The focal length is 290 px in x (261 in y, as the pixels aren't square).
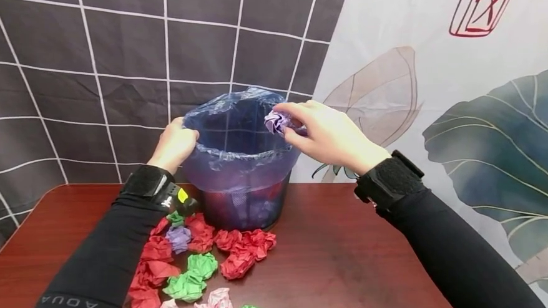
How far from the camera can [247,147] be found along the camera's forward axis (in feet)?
2.299

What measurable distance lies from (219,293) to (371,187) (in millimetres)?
332

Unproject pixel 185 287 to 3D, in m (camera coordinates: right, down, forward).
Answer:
(-0.150, 0.254, 0.507)

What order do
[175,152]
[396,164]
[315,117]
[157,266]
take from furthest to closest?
1. [157,266]
2. [175,152]
3. [315,117]
4. [396,164]

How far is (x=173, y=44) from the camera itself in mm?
521

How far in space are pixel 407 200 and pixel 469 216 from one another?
21.14 inches

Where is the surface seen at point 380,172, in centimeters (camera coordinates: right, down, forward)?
(13.1, 2.6, 35.9)

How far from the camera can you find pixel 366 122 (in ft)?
2.255

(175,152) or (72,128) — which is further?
(72,128)

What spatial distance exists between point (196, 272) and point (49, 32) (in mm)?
506

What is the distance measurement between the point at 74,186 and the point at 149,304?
0.413m

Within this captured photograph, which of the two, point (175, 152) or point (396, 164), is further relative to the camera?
point (175, 152)

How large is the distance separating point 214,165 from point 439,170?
646mm

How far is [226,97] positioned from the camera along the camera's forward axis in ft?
2.043

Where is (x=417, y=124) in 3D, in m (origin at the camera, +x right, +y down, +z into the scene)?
(0.353, -0.081, 0.718)

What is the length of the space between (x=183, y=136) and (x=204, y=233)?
9.90 inches

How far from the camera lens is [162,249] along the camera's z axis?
1.823 feet

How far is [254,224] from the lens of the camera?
0.623m

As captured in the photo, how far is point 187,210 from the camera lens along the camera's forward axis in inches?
17.48

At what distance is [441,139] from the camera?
756mm

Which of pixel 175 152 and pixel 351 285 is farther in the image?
pixel 351 285

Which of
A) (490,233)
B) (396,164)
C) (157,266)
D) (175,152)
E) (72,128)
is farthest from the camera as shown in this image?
(490,233)

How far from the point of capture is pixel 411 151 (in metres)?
0.768
